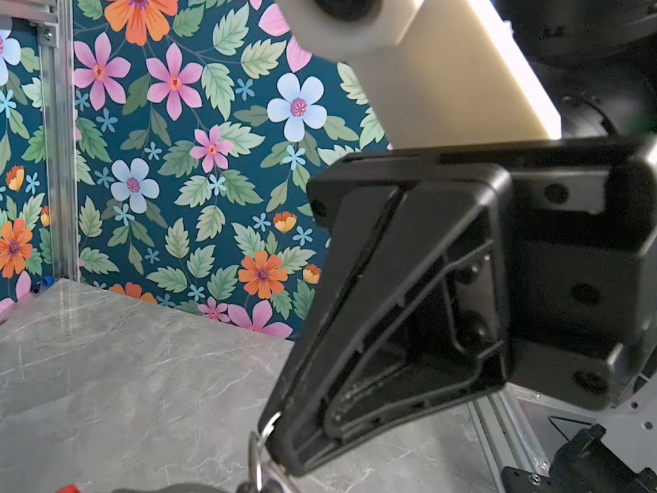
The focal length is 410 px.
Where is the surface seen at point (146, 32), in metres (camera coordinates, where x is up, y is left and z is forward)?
(0.292, 0.268, 0.576)

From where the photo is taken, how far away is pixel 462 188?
0.115 metres

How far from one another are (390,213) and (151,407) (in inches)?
18.32

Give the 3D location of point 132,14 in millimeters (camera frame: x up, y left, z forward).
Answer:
(313, 286, 568)

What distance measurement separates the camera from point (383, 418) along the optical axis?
0.119 meters

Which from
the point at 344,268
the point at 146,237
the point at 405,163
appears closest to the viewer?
the point at 344,268

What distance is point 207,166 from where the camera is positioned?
64.4 cm

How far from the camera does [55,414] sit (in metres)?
0.420

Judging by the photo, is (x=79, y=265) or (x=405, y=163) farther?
(x=79, y=265)

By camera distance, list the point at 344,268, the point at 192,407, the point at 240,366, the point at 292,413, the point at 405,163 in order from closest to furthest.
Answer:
the point at 292,413 < the point at 344,268 < the point at 405,163 < the point at 192,407 < the point at 240,366

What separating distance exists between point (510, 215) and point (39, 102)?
2.285ft

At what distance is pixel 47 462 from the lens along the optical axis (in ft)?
1.217

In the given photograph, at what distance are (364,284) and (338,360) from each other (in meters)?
0.021

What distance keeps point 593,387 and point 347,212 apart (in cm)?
8.4

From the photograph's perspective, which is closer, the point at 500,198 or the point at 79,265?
the point at 500,198

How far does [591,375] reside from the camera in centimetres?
12.7

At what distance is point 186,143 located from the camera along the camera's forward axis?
632 millimetres

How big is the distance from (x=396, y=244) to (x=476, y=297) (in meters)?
0.030

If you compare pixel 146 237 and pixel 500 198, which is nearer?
pixel 500 198

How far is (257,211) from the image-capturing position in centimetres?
67.0

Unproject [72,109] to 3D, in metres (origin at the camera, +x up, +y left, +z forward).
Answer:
(0.206, 0.414, 0.609)

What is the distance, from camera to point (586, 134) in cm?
15.8

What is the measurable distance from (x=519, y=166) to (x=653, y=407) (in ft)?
1.221
